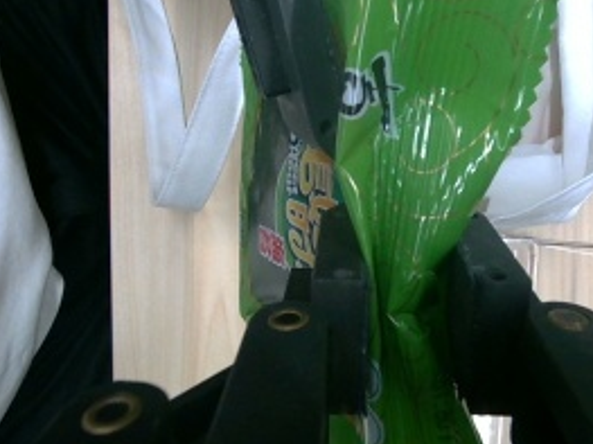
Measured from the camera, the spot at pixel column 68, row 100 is 36.5 centimeters away.
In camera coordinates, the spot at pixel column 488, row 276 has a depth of 7.3 centimeters.
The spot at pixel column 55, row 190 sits 34.7 centimeters from the camera.
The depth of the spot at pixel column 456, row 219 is 8.0 centimeters.
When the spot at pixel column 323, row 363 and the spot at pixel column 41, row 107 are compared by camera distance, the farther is the spot at pixel column 41, row 107.
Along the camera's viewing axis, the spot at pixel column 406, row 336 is 8.2 centimeters out.
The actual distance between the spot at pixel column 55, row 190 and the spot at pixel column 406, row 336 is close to 32.2 centimeters.
